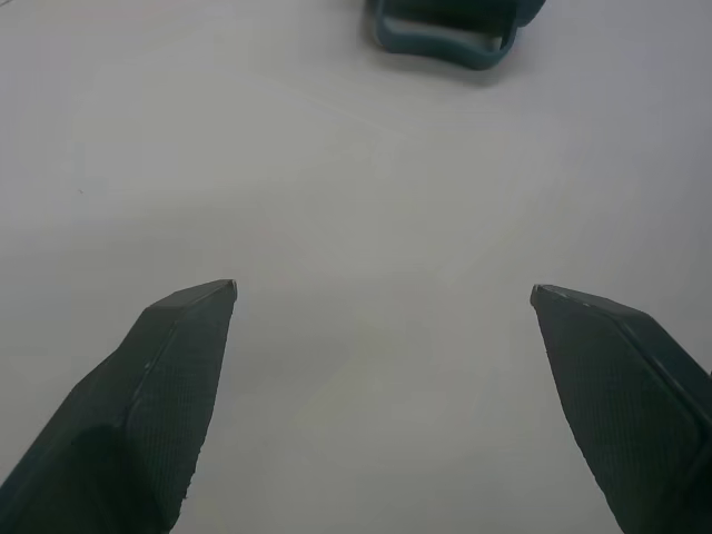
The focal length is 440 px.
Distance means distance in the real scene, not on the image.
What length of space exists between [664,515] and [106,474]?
0.076 metres

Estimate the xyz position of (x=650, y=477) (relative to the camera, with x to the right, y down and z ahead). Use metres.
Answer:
(0.043, 0.031, 0.063)

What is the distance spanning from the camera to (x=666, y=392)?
2.39 inches

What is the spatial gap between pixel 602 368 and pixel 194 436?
71 millimetres

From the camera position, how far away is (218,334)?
8.9 cm

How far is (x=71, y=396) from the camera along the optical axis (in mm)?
60

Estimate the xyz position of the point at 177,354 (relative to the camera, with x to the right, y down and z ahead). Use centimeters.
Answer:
(-2.8, 1.4, 6.9)

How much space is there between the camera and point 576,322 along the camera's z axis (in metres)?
0.082

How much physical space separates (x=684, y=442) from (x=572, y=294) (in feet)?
0.116

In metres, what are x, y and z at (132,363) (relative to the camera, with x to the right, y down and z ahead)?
(-0.032, 0.014, 0.063)

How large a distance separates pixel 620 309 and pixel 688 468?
28 mm

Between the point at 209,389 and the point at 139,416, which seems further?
the point at 209,389

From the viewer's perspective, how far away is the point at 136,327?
0.071m

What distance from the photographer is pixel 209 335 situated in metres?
0.083

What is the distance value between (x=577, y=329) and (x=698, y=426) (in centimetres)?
2.8

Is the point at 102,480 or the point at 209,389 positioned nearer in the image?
the point at 102,480

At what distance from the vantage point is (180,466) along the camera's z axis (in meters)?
0.069

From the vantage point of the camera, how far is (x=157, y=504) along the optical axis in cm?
6.3

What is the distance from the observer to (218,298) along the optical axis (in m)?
0.090
